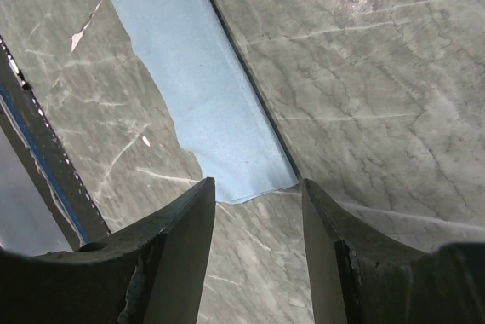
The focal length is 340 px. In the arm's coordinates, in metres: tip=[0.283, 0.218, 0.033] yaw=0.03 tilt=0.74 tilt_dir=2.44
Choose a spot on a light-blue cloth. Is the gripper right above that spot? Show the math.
Light-blue cloth: at (162, 5)
Spot straight below the gripper: (274, 174)
Gap right in the picture: about -0.071 m
Gap up in the picture: about 0.075 m
Picture right, in the arm's axes = (cos(yaw), sin(yaw)) = (cos(0.03), sin(0.03)) = (1.000, 0.030)
Picture up, in the arm's axes = (-sin(yaw), cos(yaw)) = (-0.030, 1.000)
Move = gap right * picture right + gap up * picture up = -0.071 * (1.000, 0.030) + 0.075 * (-0.030, 1.000) = (-0.073, 0.073) m
Target = tip + move = (0.283, 0.218) + (-0.073, 0.073) = (0.210, 0.291) m
Distance to move = sqrt((-0.073)^2 + 0.073^2) = 0.103 m
Lined up (within 0.02 m)? 0.103 >= 0.02, so no
